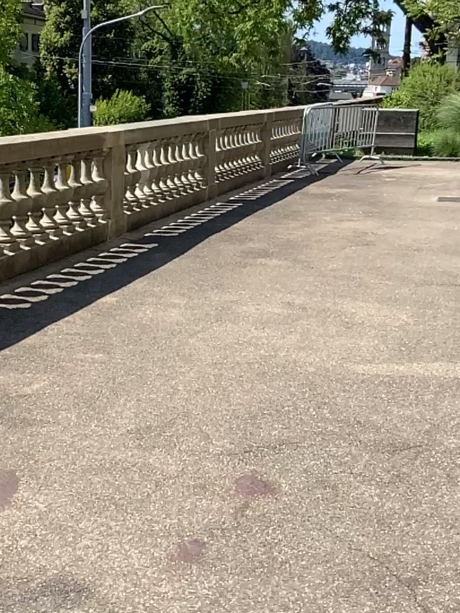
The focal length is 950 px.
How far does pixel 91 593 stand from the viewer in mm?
2870

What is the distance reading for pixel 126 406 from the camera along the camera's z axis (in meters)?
4.55

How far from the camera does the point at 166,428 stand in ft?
13.9

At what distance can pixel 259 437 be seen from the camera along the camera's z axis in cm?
415

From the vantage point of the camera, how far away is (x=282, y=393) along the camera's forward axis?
474cm

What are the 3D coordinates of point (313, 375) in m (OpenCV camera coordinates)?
(0.43, 0.35, 4.98)

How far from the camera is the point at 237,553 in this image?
3.13 meters

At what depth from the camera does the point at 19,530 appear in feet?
10.6

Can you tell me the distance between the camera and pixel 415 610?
2822 millimetres

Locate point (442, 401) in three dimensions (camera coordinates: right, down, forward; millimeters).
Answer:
(989, 443, 4544)

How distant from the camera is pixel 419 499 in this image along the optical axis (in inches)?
140
